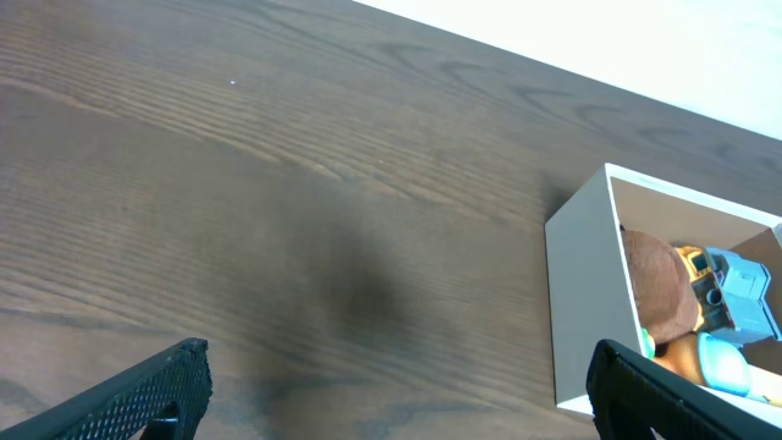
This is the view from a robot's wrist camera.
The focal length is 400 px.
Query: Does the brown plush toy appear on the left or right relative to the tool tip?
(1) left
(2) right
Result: (2) right
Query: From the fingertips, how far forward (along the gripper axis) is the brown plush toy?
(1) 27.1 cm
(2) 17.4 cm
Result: (2) 17.4 cm
